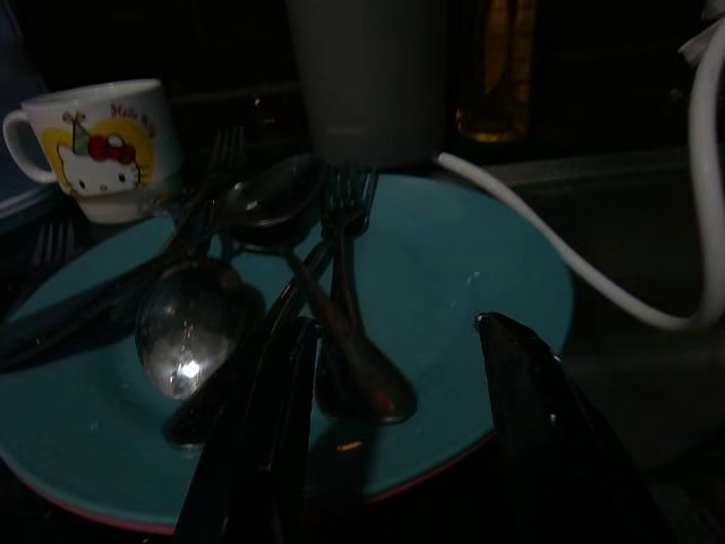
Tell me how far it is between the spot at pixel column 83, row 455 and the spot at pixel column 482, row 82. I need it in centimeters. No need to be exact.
37 centimetres

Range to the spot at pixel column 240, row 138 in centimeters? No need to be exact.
33 centimetres

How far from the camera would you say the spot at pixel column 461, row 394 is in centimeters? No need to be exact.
13 centimetres

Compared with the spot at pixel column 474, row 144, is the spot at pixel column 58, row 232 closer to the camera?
yep

